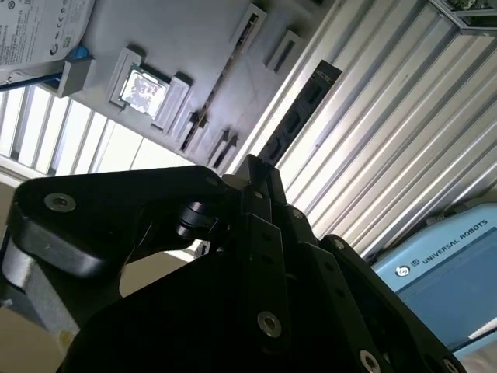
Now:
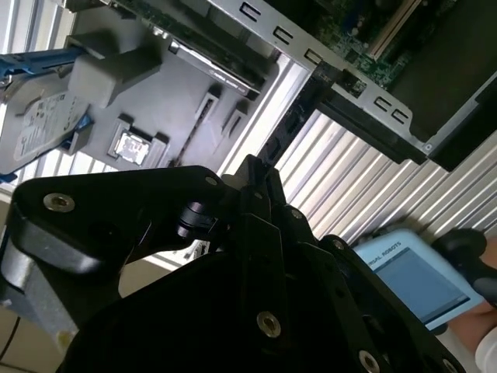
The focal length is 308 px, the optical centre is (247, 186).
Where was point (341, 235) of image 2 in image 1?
[402, 214]
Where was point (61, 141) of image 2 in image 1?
[48, 74]
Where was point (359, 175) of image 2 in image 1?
[434, 134]
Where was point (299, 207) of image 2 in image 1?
[353, 178]
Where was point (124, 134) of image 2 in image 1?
[134, 72]
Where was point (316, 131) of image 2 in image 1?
[386, 72]
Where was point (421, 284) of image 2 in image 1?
out of view
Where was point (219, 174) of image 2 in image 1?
[255, 132]
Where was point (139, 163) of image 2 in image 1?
[152, 114]
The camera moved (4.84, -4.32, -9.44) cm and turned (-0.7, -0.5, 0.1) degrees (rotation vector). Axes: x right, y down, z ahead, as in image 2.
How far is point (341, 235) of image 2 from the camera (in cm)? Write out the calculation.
Same point in image 1: (402, 214)
Lens distortion: small
Corrected for the turn = (402, 214) rotated by (0.7, 0.5, -0.1) degrees = (405, 210)
Disparity in x = 405 − 341 = 64 px
Pixels from centre = 405 − 247 = 158 px
Depth = (focal length × move right − pixels from centre × move ahead) / disparity = (308 × 4.84 − 158 × (-9.44)) / 64 = (1490.72 − (-1491.52)) / 64 = 2982.24 / 64 = 46.6 cm
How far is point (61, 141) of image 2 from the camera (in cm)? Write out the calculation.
Same point in image 1: (48, 74)
Lens distortion: small
Corrected for the turn = (48, 74) rotated by (0.7, 0.5, -0.1) degrees = (51, 71)
Disparity in y = 71 − 141 = -70 px
Pixels from centre = 71 − 186 = -115 px
Depth = (focal length × move down − pixels from centre × move ahead) / disparity = (308 × (-4.32) − (-115) × (-9.44)) / (-70) = (-1330.56 − 1085.6) / (-70) = -2416.16 / (-70) = 34.5 cm
